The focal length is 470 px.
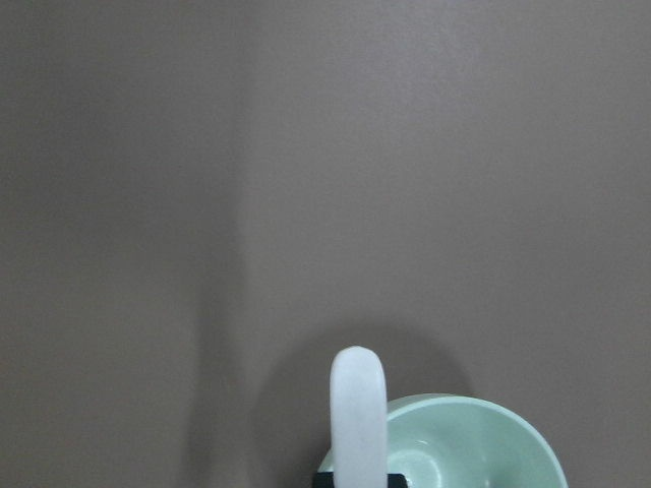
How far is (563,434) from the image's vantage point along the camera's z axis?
293 millimetres

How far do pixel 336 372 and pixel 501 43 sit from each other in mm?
245

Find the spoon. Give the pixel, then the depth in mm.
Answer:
(359, 417), 142 mm

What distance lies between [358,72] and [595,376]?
0.24m

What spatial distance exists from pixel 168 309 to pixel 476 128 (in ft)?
0.68

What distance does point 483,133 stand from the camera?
289 mm

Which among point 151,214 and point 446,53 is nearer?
point 151,214

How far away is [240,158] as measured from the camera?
0.856ft

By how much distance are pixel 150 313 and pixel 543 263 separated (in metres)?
0.23

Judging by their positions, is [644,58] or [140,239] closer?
[140,239]

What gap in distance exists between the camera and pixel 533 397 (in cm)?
29.0

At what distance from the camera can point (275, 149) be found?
0.868 ft

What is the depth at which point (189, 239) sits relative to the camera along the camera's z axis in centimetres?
25.5

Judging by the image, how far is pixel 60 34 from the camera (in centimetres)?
24.5

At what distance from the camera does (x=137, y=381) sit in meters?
0.25

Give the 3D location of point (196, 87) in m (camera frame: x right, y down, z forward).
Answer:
(-0.070, -0.087, 0.258)

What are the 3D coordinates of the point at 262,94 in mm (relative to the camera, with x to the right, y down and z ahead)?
(-35, -85, 264)

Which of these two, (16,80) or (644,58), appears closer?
(16,80)
